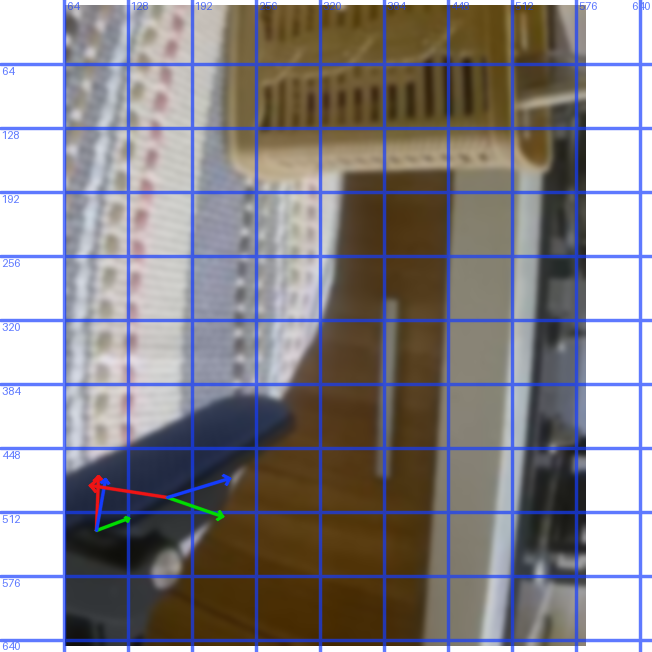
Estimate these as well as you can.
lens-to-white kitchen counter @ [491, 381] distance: 16 inches
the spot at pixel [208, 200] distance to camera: 11 inches
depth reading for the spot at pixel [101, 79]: 8 inches
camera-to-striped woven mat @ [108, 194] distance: 9 inches
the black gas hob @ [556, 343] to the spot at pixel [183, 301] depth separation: 9 inches
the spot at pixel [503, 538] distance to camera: 17 inches
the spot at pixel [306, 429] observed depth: 20 inches
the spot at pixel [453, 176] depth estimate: 16 inches
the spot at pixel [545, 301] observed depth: 19 inches
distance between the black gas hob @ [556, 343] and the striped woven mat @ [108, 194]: 16 inches
